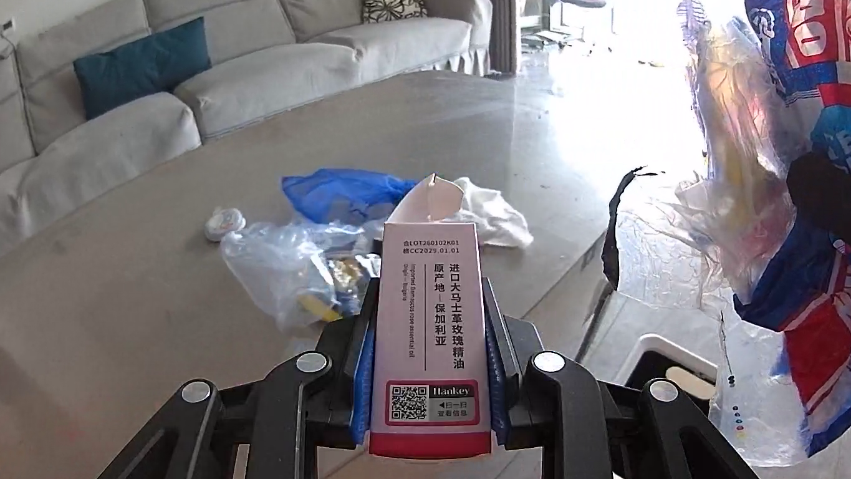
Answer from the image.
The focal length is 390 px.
Euclidean distance the white cloth at (x=498, y=222) to the pink-and-white carton at (x=429, y=377) (cm) = 33.2
proximity winner the pink-and-white carton at (x=429, y=377) vs the white cloth at (x=498, y=222) = pink-and-white carton
the pink-and-white carton at (x=429, y=377) grasp width (cm) = 2.6
